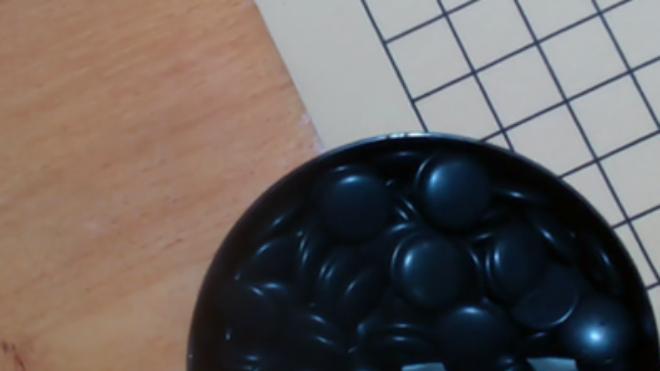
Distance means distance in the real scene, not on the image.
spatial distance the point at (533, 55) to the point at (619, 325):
9.9 centimeters.
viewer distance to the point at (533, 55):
26.1 centimeters.
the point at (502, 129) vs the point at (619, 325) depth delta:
5.0 centimeters.
